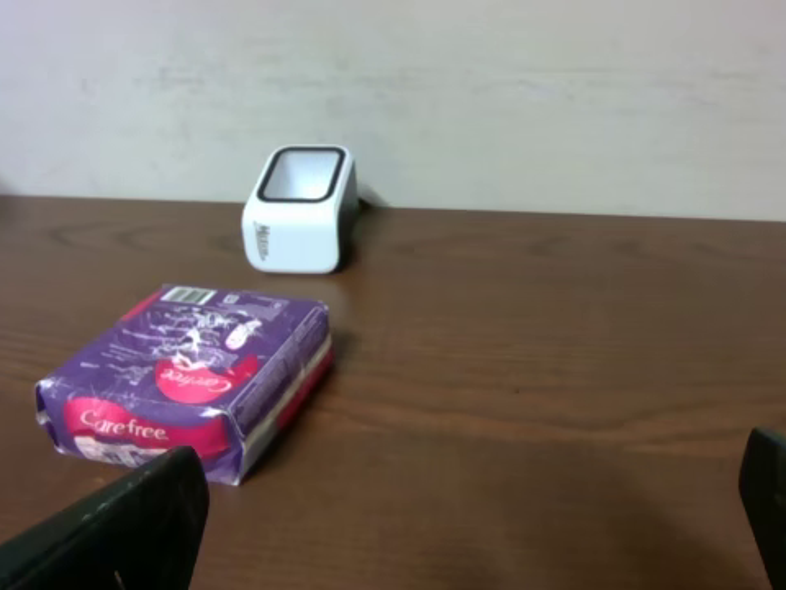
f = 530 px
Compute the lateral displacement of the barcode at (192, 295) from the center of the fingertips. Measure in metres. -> left: 0.180
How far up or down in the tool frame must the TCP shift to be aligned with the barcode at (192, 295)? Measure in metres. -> down: 0.076
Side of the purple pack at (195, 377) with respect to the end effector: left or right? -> left
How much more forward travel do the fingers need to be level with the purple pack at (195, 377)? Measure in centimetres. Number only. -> 16.4
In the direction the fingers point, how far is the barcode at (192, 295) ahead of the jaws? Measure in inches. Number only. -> 9.6
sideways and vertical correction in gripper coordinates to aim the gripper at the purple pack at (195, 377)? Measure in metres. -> left: 0.142; down: 0.086
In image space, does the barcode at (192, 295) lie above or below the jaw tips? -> above
